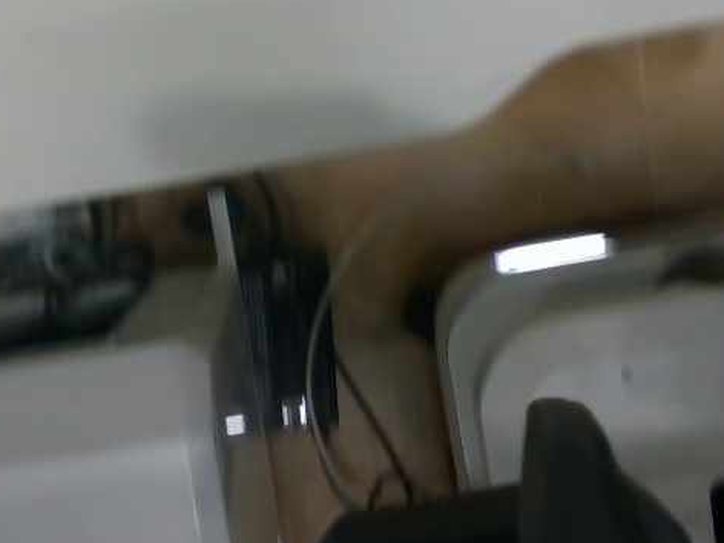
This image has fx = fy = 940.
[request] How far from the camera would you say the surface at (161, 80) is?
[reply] 37.8cm
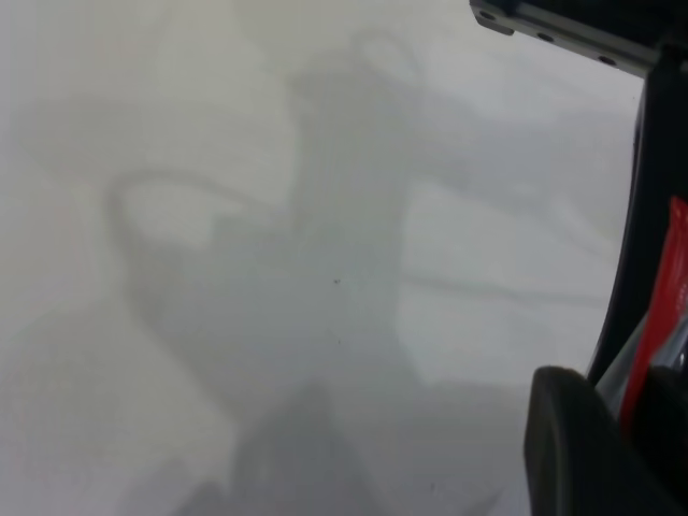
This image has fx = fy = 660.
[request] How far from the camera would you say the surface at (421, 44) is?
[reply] 37.1cm
